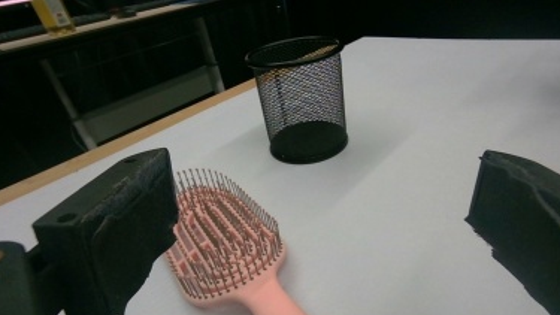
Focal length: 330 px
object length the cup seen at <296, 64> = 5.0 inches.
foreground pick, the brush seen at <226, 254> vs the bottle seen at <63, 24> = The brush.
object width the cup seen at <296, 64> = 3.0 inches.
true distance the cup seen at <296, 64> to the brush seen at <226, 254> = 6.1 inches.
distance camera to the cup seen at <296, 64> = 10.3 inches.
